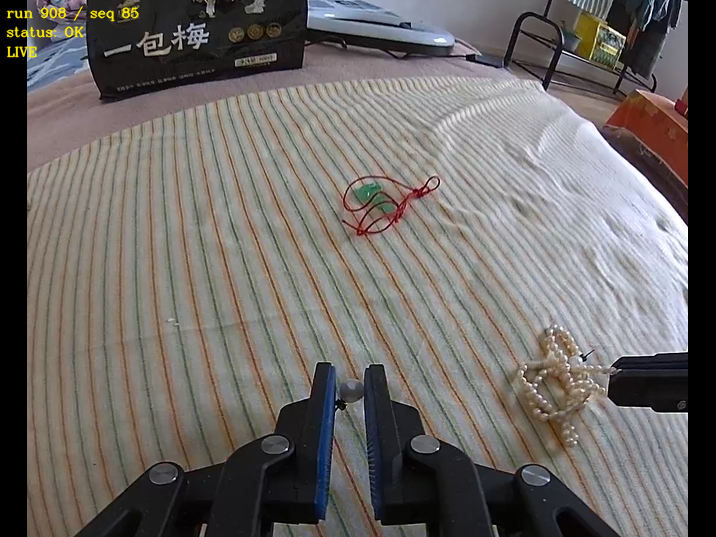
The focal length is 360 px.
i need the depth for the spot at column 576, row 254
218 millimeters from the camera.

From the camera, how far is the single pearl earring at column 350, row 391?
That's 124 millimeters.

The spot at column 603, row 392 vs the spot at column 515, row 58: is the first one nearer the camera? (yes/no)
Yes

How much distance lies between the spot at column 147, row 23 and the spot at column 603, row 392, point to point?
Best guess: 472 millimeters.

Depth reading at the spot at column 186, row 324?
Somewhere near 146 millimeters.

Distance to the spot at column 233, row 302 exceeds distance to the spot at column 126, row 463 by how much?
It's 53 millimeters farther away.

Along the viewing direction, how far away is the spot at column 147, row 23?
It's 252 millimeters away.

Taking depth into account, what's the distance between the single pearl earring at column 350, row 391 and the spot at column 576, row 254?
They're about 190 millimeters apart.

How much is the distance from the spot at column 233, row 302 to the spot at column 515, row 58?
About 2395 millimeters, straight-line.

